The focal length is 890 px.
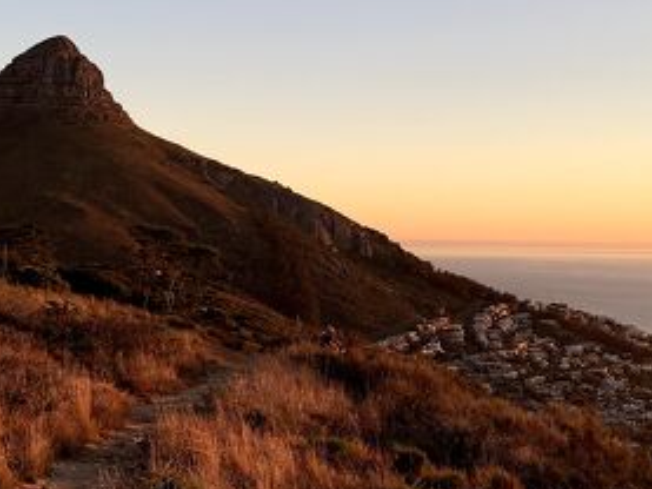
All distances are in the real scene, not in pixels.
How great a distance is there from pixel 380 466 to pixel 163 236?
42.4 m

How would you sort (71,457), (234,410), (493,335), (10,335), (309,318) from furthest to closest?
1. (309,318)
2. (493,335)
3. (10,335)
4. (234,410)
5. (71,457)

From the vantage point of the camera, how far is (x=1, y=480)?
9.28 metres

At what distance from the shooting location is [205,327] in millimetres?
40842

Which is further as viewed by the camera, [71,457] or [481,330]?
[481,330]

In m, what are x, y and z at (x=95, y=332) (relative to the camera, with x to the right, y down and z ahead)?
(-5.92, 2.25, 23.32)

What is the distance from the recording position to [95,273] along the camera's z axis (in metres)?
51.2

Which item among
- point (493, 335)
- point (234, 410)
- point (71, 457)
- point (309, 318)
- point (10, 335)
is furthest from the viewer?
point (309, 318)

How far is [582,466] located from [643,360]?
1221 inches

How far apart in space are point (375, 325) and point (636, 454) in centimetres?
5115

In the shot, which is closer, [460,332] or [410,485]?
[410,485]

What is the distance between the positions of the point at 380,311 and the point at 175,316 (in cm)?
3498

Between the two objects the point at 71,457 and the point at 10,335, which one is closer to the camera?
the point at 71,457

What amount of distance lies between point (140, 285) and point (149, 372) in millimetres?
31064

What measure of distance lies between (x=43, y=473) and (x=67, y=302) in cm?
1877

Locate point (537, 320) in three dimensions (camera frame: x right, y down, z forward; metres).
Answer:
(12.92, 4.63, 54.27)

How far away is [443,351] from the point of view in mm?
47139

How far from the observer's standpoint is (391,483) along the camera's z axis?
39.0 ft

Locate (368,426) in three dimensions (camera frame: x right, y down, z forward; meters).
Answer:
(0.81, 3.43, 17.15)

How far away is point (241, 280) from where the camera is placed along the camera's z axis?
234ft

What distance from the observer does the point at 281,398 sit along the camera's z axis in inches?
707

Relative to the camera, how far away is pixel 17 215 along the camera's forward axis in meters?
71.4

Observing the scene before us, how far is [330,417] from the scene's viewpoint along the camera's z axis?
57.2 feet
